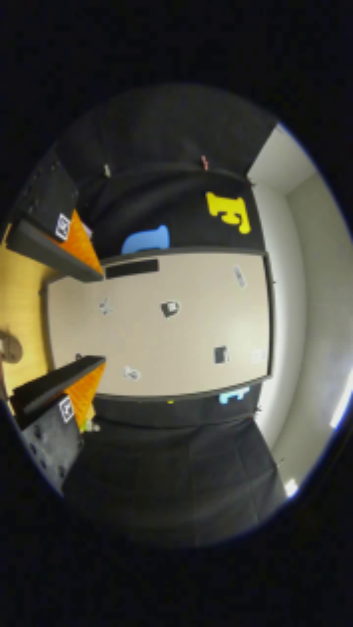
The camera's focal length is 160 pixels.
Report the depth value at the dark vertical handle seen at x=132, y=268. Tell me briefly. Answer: About 396mm.
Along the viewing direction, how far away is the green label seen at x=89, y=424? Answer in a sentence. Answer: The green label seen at x=89, y=424 sits about 514mm away.
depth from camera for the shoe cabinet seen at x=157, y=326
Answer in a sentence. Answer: It's about 398mm away.
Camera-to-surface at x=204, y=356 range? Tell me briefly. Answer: About 398mm from the camera.
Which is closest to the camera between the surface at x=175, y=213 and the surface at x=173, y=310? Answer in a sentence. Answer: The surface at x=173, y=310 is closer.
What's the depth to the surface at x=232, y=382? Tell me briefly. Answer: Looks like 400mm.
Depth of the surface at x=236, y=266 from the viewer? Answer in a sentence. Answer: The camera is 391mm from the surface at x=236, y=266.
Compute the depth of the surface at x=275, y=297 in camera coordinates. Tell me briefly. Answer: 853mm.
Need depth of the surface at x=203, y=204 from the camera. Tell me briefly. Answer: About 725mm from the camera.
